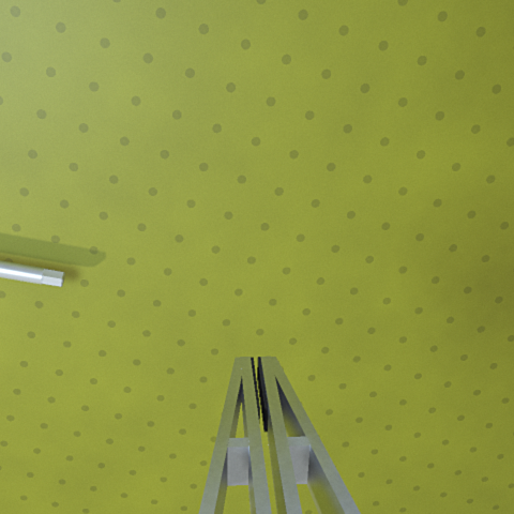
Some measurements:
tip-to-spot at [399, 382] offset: Right 0.100 m, down 0.131 m and forward 0.165 m.
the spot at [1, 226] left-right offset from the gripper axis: Left 0.112 m.
